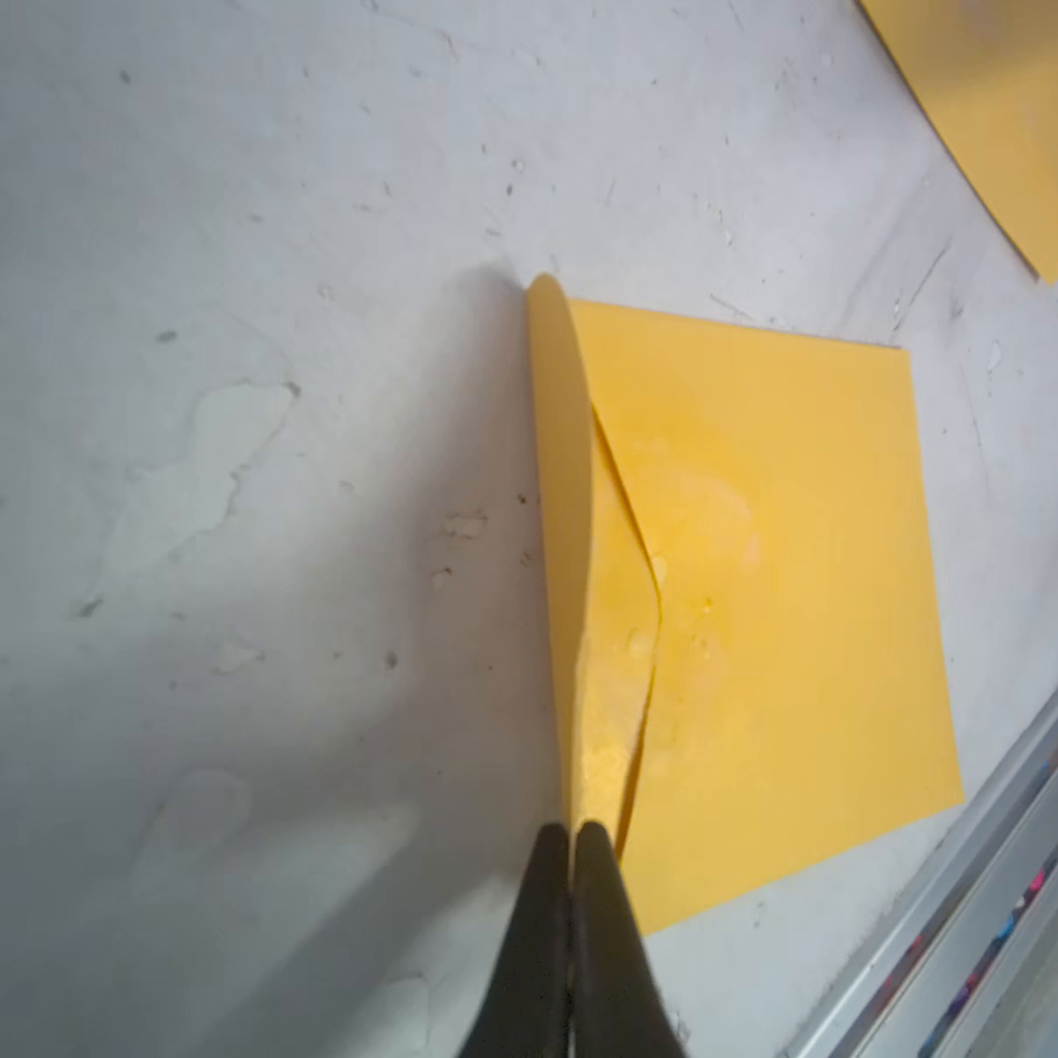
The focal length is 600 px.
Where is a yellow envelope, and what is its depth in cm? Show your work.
Location: (746, 644)
Opposite edges: (705, 322), (774, 879)
Apparent span = sqrt((774 - 705)**2 + (879 - 322)**2) = 561 px
Physical span ~ 11.6 cm
Depth = focal length * physical span / apparent span = 600 * 11.6 / 561 = 12.4 cm
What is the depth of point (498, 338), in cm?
10.8
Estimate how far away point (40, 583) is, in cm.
7.9
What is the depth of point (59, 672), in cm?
8.0
